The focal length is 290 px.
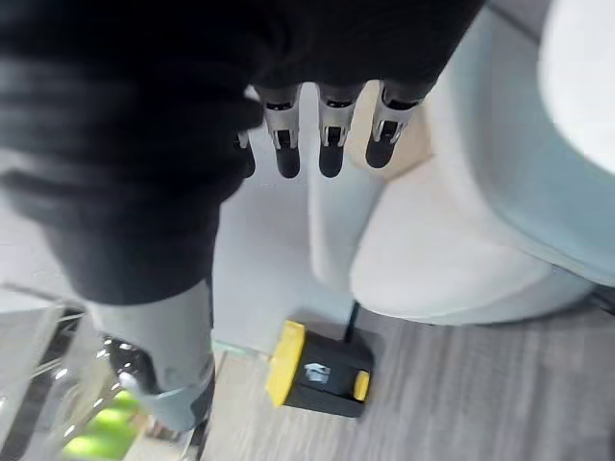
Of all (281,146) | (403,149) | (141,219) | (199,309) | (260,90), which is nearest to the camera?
(141,219)

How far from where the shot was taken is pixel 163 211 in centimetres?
5.5

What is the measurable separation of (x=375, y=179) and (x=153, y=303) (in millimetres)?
1004

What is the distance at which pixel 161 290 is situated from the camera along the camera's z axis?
6.6 cm

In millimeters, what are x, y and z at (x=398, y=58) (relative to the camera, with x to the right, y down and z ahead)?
(26, -48, 76)

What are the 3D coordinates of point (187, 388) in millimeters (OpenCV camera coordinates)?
(-34, 45, 88)

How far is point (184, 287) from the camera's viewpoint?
0.068 metres

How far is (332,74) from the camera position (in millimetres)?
77

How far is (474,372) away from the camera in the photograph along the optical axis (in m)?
0.850

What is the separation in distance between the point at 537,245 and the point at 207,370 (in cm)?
51.5

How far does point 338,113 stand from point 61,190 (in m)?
0.122

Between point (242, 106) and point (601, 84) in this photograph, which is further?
point (601, 84)

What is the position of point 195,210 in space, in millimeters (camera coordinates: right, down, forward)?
(-21, -6, 59)

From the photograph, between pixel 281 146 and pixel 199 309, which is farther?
pixel 281 146

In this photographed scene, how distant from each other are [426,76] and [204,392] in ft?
0.396

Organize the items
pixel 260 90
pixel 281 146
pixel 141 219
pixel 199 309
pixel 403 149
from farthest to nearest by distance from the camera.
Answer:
1. pixel 403 149
2. pixel 281 146
3. pixel 260 90
4. pixel 199 309
5. pixel 141 219

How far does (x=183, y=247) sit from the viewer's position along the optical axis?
6.2cm

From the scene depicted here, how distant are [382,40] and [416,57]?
1.3 cm

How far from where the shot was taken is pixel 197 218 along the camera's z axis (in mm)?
60

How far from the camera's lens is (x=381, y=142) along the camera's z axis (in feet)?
0.560

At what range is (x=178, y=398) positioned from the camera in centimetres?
8.9

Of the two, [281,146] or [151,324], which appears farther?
[281,146]

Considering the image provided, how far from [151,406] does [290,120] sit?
0.424 ft
